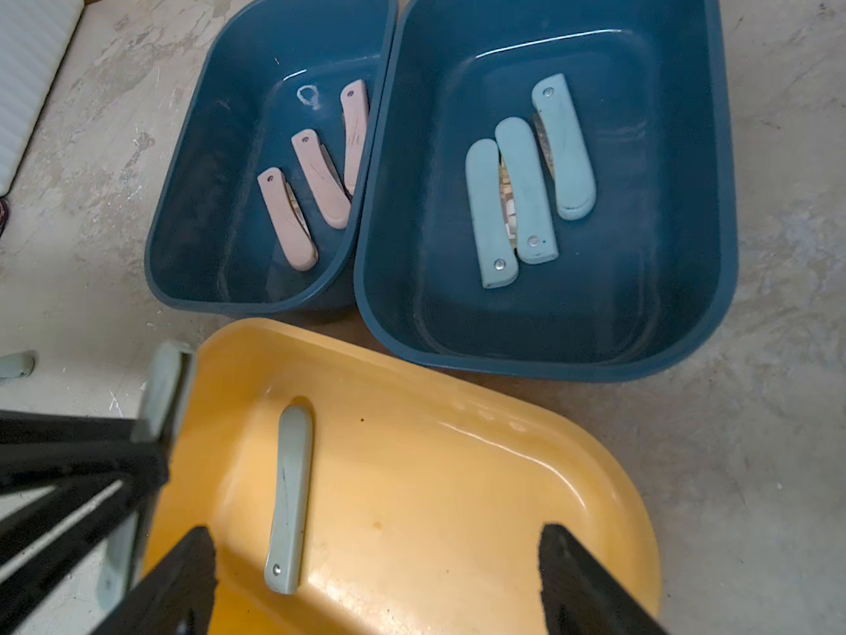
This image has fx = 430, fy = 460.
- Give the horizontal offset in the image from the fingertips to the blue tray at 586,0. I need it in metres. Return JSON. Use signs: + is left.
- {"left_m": -0.133}
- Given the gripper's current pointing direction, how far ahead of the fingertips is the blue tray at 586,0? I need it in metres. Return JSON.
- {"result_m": 0.263}
